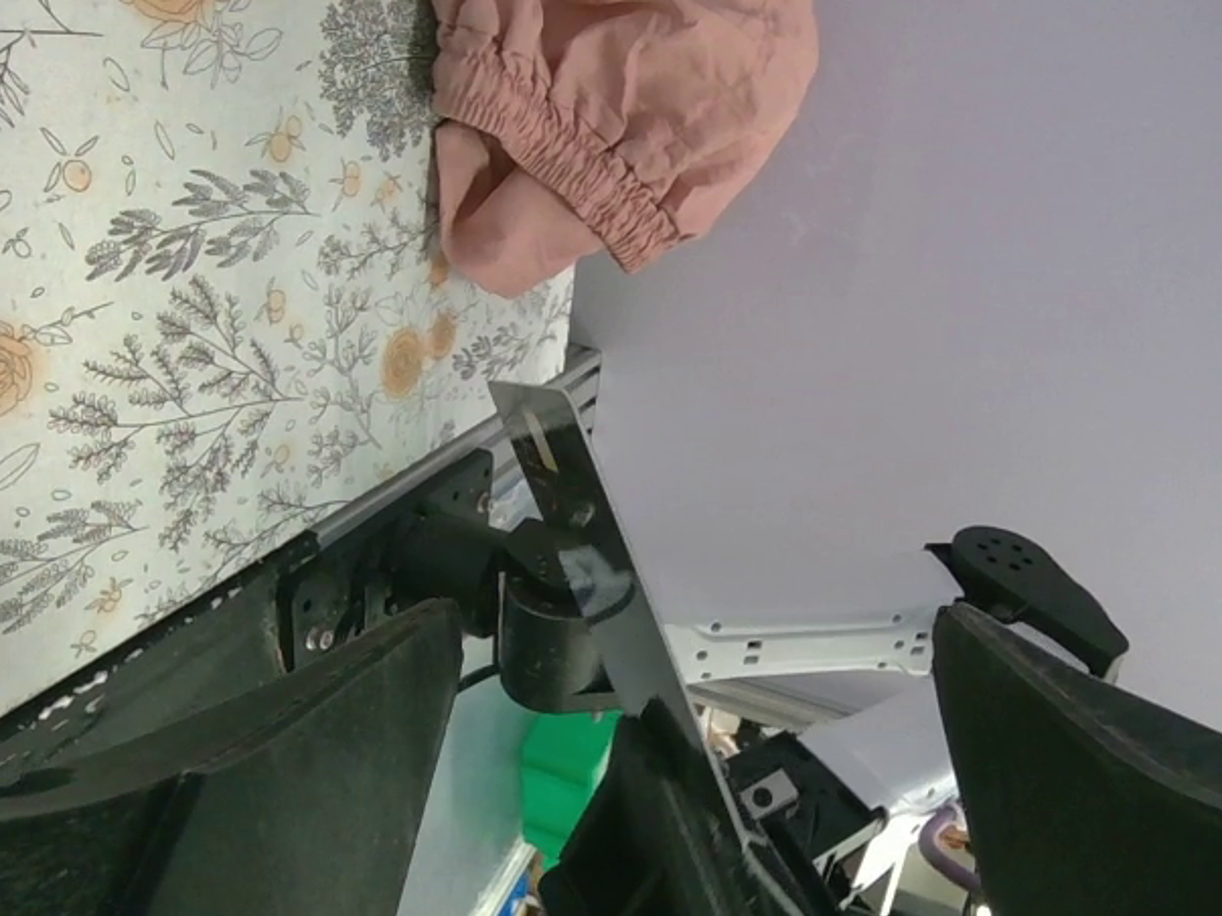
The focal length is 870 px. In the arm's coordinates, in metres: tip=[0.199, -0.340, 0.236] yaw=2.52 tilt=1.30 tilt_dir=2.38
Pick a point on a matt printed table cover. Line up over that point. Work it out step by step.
Matt printed table cover: at (51, 388)
Spot straight below the gripper: left of the picture
Error right in the picture ≈ 0.048 m
Error up in the picture ≈ -0.075 m
Picture right, in the arm's axes = (cos(yaw), sin(yaw)) = (cos(2.52), sin(2.52)) = (-0.813, 0.582)
Picture up, in the arm's axes = (-sin(yaw), cos(yaw)) = (-0.582, -0.813)
Move = error right × picture right + error up × picture up = 0.048 × (-0.813, 0.582) + (-0.075) × (-0.582, -0.813) = (0.005, 0.089) m
Goal = tip + move = (0.199, -0.340) + (0.005, 0.089) = (0.204, -0.251) m
Distance to move = √(0.005² + 0.089²) = 0.089 m
Lined up already (within 0.02 m)? 0.089 ≥ 0.02, so no
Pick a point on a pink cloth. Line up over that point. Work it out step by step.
Pink cloth: at (617, 104)
Spot straight below the gripper: left of the picture
Error right in the picture ≈ 0.331 m
Error up in the picture ≈ -0.144 m
Picture right, in the arm's axes = (cos(yaw), sin(yaw)) = (cos(2.52), sin(2.52)) = (-0.813, 0.582)
Picture up, in the arm's axes = (-sin(yaw), cos(yaw)) = (-0.582, -0.813)
Move = error right × picture right + error up × picture up = 0.331 × (-0.813, 0.582) + (-0.144) × (-0.582, -0.813) = (-0.185, 0.310) m
Goal = tip + move = (0.199, -0.340) + (-0.185, 0.310) = (0.014, -0.030) m
Distance to move = √((-0.185)² + 0.310²) = 0.361 m
Lined up already (within 0.02 m)? 0.361 ≥ 0.02, so no
